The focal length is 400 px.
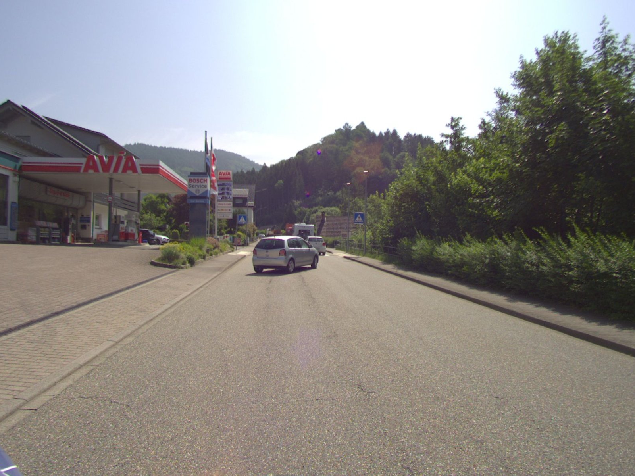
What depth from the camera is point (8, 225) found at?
20.7 metres

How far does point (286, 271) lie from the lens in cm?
1505

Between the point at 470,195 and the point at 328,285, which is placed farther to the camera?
the point at 470,195

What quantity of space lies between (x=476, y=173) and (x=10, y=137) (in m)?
26.1

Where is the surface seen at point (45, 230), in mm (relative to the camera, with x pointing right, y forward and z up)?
(-17227, 23942, 456)

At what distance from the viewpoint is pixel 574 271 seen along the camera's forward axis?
8.69 meters

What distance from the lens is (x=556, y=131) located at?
36.5 ft

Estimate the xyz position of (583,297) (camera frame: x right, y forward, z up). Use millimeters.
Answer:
(5589, 8766, -1215)

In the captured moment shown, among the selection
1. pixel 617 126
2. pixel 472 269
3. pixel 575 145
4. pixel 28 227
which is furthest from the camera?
pixel 28 227

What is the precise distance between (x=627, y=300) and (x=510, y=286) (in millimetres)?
3609

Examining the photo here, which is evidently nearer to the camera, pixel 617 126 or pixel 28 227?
pixel 617 126

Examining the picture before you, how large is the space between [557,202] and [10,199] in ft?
85.4

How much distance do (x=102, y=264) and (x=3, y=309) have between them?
22.8ft

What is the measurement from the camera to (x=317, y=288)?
1032 centimetres

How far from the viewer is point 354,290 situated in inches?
397

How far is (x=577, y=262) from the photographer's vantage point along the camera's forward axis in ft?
29.3

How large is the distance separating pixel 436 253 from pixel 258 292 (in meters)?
9.21

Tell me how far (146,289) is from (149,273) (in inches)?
116

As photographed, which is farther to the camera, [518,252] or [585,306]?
[518,252]

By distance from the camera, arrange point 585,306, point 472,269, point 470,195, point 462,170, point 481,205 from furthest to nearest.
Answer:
point 462,170, point 481,205, point 470,195, point 472,269, point 585,306

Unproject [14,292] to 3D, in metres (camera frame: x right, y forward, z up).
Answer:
(-5.98, 7.41, -1.04)

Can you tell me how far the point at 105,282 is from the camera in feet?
31.7

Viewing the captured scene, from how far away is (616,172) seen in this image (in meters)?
10.2
